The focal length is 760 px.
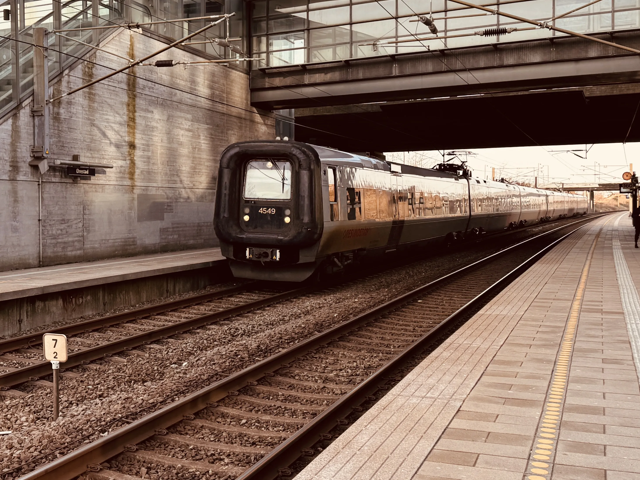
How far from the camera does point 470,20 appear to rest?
920 inches

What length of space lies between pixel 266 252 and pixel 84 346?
5960 millimetres

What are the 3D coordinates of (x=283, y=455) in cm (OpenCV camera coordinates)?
(-27, 154, 550)

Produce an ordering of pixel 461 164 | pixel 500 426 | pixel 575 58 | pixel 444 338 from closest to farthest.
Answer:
pixel 500 426, pixel 444 338, pixel 575 58, pixel 461 164

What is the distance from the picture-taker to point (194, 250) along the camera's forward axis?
22416 millimetres

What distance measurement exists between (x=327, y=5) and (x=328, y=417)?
2121cm

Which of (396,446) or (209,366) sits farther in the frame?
(209,366)

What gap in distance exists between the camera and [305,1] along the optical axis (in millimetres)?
25957

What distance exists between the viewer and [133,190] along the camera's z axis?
64.1 ft

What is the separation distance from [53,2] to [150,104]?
4.47 m

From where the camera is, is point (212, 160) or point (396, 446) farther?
point (212, 160)

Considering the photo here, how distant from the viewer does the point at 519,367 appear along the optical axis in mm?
8092

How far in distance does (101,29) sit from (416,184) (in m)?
10.00

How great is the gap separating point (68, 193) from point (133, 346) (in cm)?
817

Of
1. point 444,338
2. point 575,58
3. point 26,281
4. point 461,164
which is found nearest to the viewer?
point 444,338

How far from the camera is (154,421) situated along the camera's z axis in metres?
6.17

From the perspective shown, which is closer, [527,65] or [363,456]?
[363,456]

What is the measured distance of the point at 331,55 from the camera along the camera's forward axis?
25351 mm

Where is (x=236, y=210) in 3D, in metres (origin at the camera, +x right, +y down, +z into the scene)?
(-1.72, -0.62, 15.48)

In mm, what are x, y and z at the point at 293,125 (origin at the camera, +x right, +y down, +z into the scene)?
(-1117, -4605, 30287)

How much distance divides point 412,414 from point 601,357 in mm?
3473

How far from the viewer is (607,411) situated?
253 inches

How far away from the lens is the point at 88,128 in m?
17.5
